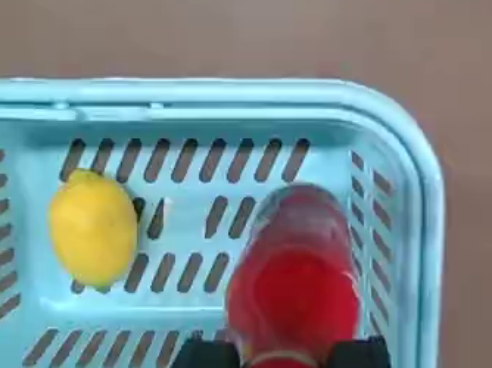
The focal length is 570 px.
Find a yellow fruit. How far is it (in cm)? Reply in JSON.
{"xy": [93, 225], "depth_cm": 39.7}
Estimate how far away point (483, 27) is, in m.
0.435
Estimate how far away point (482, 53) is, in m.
0.439
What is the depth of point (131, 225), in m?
0.419
